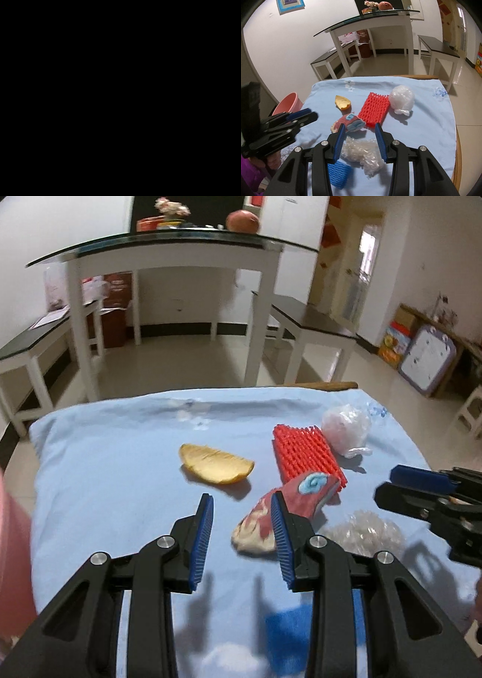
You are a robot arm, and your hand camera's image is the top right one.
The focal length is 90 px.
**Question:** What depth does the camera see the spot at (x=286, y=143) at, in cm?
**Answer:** 8.6 cm

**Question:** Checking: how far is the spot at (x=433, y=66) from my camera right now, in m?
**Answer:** 0.602 m

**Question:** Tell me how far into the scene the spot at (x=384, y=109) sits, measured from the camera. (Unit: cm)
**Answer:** 20.2 cm

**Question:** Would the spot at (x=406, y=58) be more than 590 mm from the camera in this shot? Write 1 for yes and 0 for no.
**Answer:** 1

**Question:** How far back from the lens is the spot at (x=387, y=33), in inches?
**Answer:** 52.6 in

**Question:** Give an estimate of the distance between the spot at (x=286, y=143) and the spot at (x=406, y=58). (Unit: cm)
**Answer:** 177.7 cm

